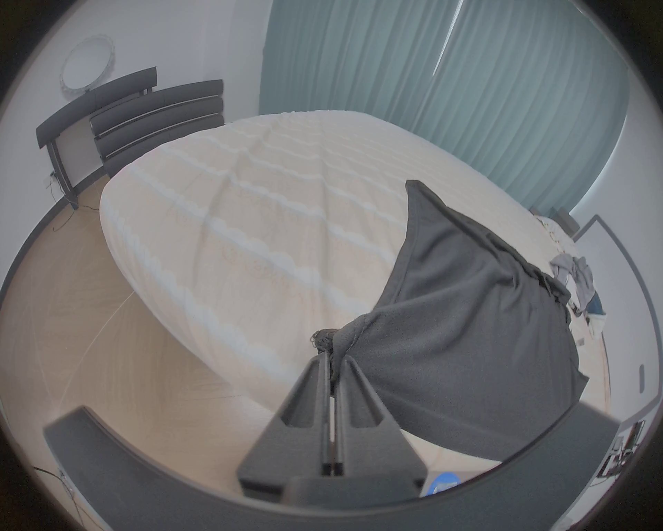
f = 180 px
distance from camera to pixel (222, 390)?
37.6cm
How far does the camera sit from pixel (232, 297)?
13.3cm
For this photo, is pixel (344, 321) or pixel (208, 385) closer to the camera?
pixel (344, 321)
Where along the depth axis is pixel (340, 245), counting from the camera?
19.0cm
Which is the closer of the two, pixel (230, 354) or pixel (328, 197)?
pixel (230, 354)
